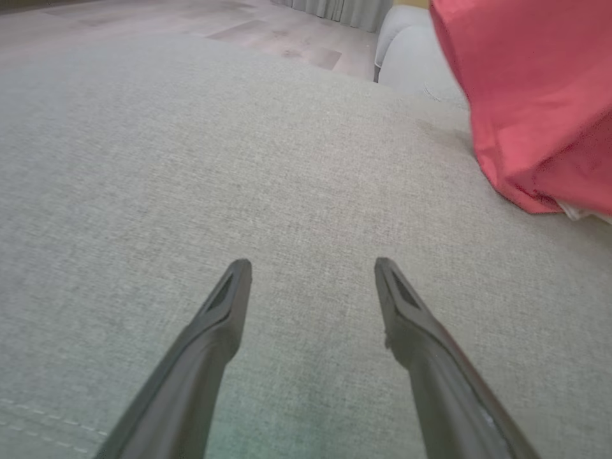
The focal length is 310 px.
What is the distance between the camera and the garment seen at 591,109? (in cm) 18.8 centimeters
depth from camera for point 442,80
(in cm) 65.9 centimeters
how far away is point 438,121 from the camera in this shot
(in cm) 31.7 centimeters
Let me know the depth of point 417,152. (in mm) 251 millimeters
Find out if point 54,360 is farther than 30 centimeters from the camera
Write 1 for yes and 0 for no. 0
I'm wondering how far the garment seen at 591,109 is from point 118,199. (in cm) 28.5 centimeters
